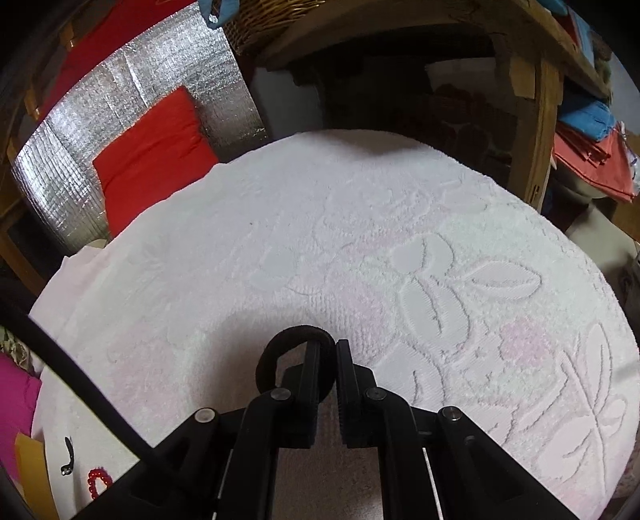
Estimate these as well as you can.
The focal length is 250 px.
which is nearer, the spot at x=213, y=193 or the white towel seen at x=360, y=223 Answer: white towel seen at x=360, y=223
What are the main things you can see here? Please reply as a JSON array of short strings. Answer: ["white cloth with raised flower pattern", "red cushion-like item", "silver reflective sheet", "black gripper", "black ring", "small red beaded loop", "small black curved item", "wooden furniture", "wicker basket", "blue fabric", "magenta fabric"]
What's the distance to the spot at x=486, y=309 from the camera position, in inches? Number only. Answer: 5.5
How far do you reckon the spot at x=235, y=227 is from the spot at x=294, y=223, in inches? Number only. Answer: 3.2
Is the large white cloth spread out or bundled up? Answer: Spread out
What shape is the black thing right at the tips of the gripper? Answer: It is shaped like a ring with an open centre.
